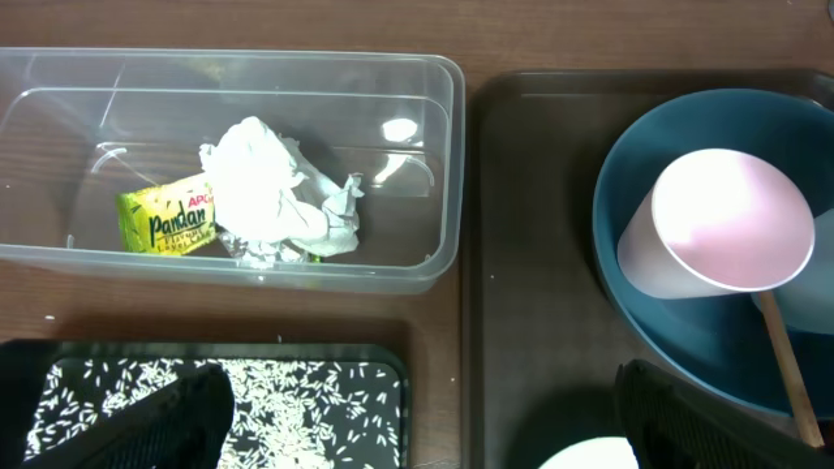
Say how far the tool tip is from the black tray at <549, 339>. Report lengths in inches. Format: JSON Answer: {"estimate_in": 8.2}
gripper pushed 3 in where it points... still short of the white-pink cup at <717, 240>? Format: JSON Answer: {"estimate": true}
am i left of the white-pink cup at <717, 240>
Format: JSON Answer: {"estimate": true}
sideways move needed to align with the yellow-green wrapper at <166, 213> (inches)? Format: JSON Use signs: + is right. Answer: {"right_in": -7.3}
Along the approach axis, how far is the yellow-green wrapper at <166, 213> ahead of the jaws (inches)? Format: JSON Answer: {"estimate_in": 8.4}
